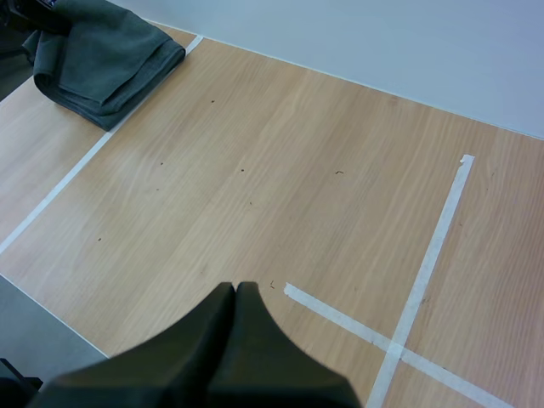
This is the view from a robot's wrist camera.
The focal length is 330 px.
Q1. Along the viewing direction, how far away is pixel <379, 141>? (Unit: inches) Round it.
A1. Maybe 16in.

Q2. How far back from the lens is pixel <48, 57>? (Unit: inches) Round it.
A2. Approximately 19in.

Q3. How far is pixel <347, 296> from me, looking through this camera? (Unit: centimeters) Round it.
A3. The depth is 33cm.

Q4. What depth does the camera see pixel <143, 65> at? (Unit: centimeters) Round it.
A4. About 49cm.

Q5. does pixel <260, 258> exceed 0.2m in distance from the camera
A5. Yes.

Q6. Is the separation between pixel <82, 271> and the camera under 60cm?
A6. Yes.

